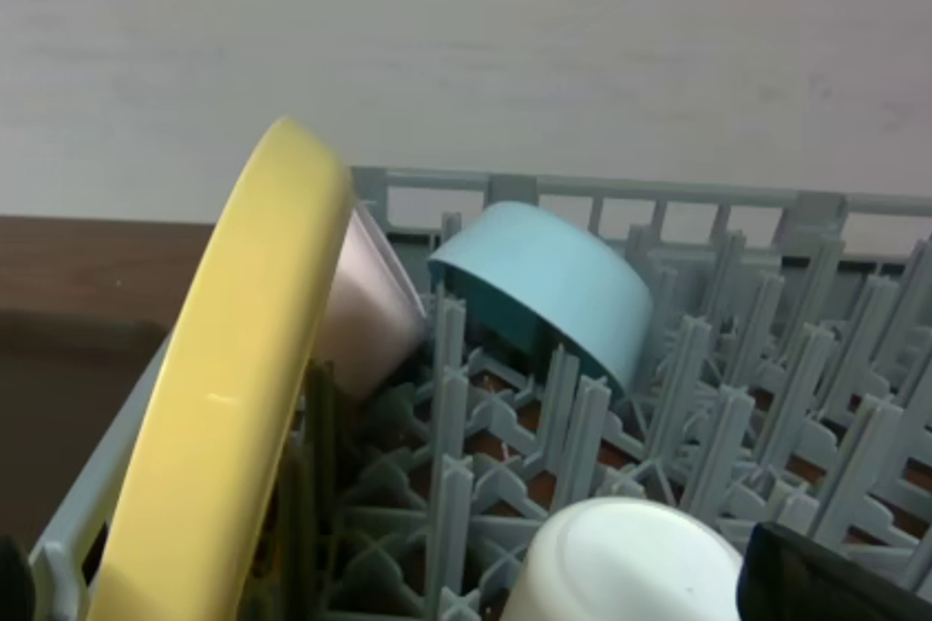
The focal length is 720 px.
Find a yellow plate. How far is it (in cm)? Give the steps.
Pixel: (188, 518)
Edge pixels: (147, 414), (279, 452)
Size in pixels = sqrt((279 - 147)^2 + (452 - 414)^2) = 137 px
Real size: about 2.5 cm
Depth = focal length * real size / size in pixels = 720 * 2.5 / 137 = 13.1 cm
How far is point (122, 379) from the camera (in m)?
0.421
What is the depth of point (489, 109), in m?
0.563
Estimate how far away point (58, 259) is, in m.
0.556
